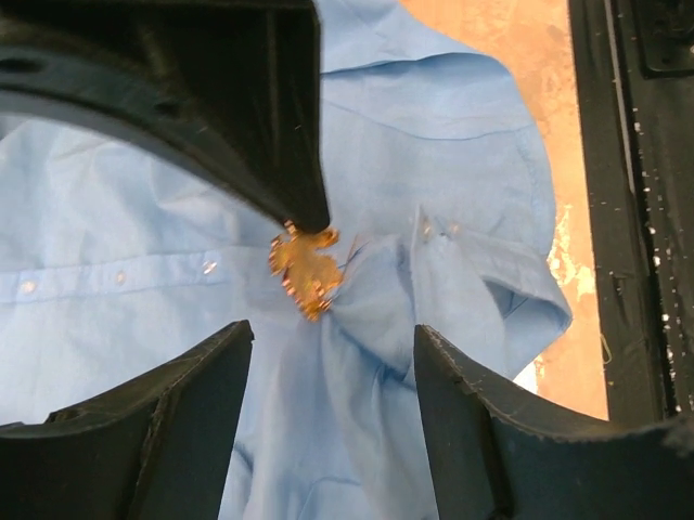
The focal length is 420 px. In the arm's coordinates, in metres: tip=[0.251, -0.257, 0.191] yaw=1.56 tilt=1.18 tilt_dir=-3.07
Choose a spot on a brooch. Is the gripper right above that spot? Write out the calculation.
Brooch: at (311, 273)
Where the gripper would land: (388, 371)
Error right in the image ≈ -0.009 m
Error up in the image ≈ 0.025 m
Image right, in the arm's axes = (cos(yaw), sin(yaw)) = (cos(1.56), sin(1.56)) = (0.011, 1.000)
Image up, in the arm's axes = (-sin(yaw), cos(yaw)) = (-1.000, 0.011)
Move = error right · image right + error up · image up = -0.009 · (0.011, 1.000) + 0.025 · (-1.000, 0.011) = (-0.025, -0.009) m
Target = tip + move = (0.251, -0.257) + (-0.025, -0.009) = (0.226, -0.266) m
Distance to move = √((-0.025)² + (-0.009)²) = 0.027 m
Lined up (within 0.02 m)? 0.027 ≥ 0.02, so no
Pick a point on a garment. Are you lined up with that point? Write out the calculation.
Garment: at (131, 260)
Where the gripper would land: (388, 371)
Error right in the image ≈ -0.222 m
Error up in the image ≈ 0.097 m
Image right, in the arm's axes = (cos(yaw), sin(yaw)) = (cos(1.56), sin(1.56)) = (0.011, 1.000)
Image up, in the arm's axes = (-sin(yaw), cos(yaw)) = (-1.000, 0.011)
Move = error right · image right + error up · image up = -0.222 · (0.011, 1.000) + 0.097 · (-1.000, 0.011) = (-0.099, -0.221) m
Target = tip + move = (0.251, -0.257) + (-0.099, -0.221) = (0.152, -0.478) m
Distance to move = √((-0.099)² + (-0.221)²) = 0.242 m
Lined up (within 0.02 m)? 0.242 ≥ 0.02, so no
